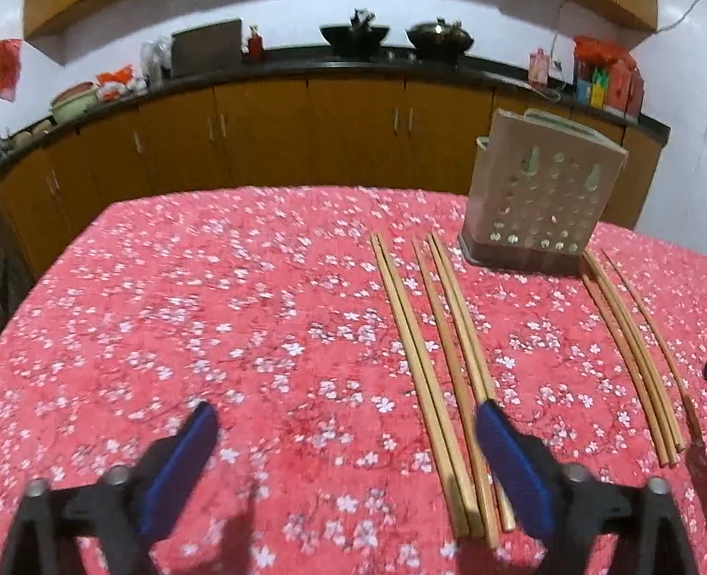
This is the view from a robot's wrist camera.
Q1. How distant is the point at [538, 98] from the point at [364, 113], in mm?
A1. 767

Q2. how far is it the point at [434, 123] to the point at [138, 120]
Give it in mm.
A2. 1271

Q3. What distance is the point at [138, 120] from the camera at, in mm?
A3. 1116

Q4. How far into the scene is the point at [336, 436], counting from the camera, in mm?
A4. 169

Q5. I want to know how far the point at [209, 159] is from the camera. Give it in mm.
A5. 1283

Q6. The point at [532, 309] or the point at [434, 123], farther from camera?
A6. point at [434, 123]

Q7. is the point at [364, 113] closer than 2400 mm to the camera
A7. yes

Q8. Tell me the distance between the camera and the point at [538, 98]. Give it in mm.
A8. 1120

